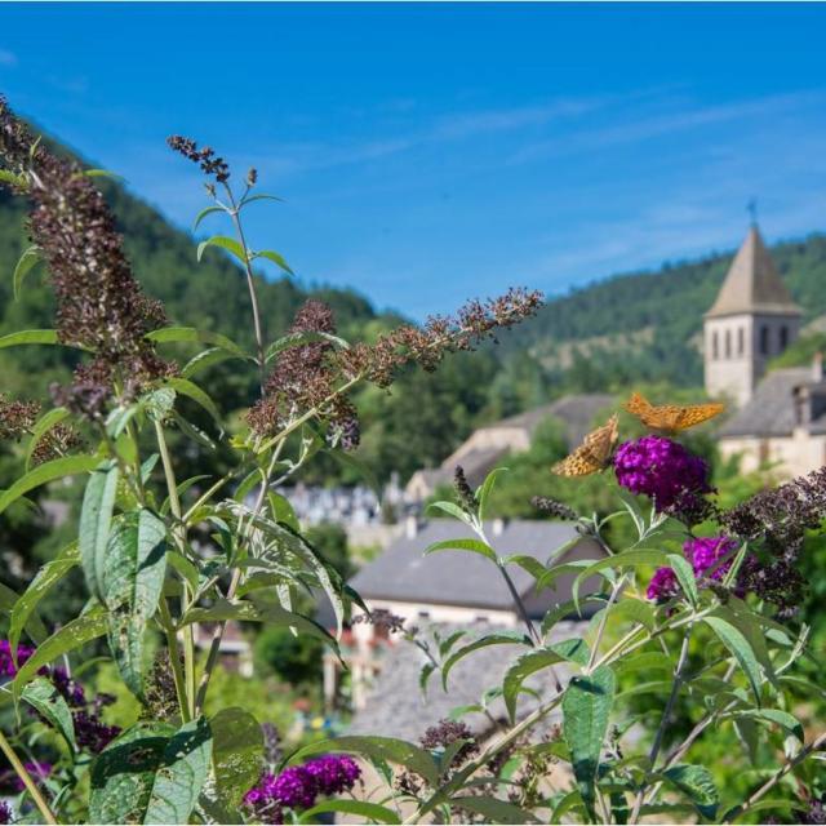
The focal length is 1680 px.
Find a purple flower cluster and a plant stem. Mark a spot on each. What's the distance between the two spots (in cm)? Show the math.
Purple flower cluster: pixel (301, 786), depth ≈ 153.7 cm
Plant stem: pixel (183, 593), depth ≈ 148.7 cm
Difference across the image ≈ 20.9 cm
Depth difference = 153.7 − 148.7 = 5.0 cm
Total distance = √(difference across the image² + depth difference²) = √(20.9² + 5.0²) = 21.5 cm
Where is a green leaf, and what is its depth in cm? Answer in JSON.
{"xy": [133, 589], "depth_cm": 144.4}
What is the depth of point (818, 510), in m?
1.494
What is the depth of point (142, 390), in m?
1.462
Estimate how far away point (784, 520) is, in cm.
149.6
